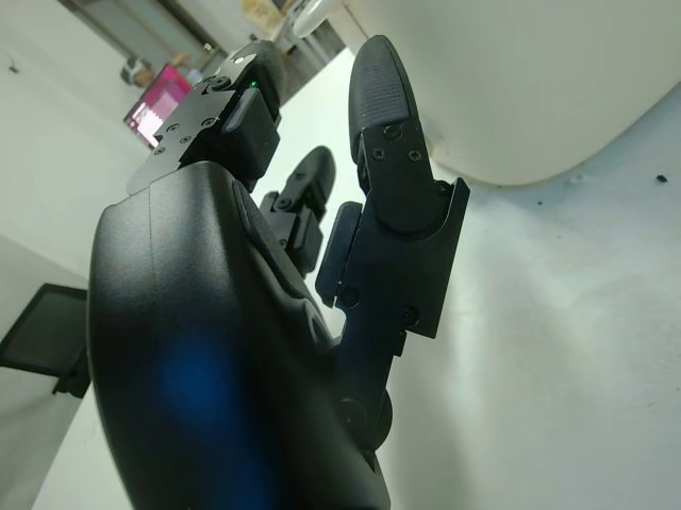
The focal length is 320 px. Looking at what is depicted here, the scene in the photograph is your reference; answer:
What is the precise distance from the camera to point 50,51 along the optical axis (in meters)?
1.741

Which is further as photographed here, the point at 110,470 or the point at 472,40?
the point at 110,470

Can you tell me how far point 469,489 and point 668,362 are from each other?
0.072 metres

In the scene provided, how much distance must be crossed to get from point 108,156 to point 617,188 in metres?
2.253

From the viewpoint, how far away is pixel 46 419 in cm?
137.9

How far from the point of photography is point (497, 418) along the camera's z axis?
0.361 feet

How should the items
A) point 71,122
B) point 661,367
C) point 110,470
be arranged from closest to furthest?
point 661,367 < point 110,470 < point 71,122

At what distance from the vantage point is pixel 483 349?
0.414 ft

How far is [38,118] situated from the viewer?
160.3 cm

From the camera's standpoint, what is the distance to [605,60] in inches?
4.37

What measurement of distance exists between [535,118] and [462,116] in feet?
0.089

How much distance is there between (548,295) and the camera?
0.120m

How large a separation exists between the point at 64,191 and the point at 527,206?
207.4 cm

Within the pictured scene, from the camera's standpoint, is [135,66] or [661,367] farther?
[135,66]

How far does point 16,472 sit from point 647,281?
6.890 ft

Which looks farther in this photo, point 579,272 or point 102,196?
point 102,196

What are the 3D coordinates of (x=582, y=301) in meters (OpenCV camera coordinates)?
(0.088, 0.019, 0.111)

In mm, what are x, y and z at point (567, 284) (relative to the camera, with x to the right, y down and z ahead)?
(88, 14, 117)

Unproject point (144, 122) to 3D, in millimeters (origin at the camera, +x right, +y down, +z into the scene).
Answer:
(-750, -495, 1255)

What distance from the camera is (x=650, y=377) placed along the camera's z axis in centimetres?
8.8

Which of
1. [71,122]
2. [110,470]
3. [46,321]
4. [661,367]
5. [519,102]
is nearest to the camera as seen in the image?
[661,367]

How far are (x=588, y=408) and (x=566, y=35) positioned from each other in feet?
0.401

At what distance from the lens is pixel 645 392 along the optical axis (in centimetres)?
8.7
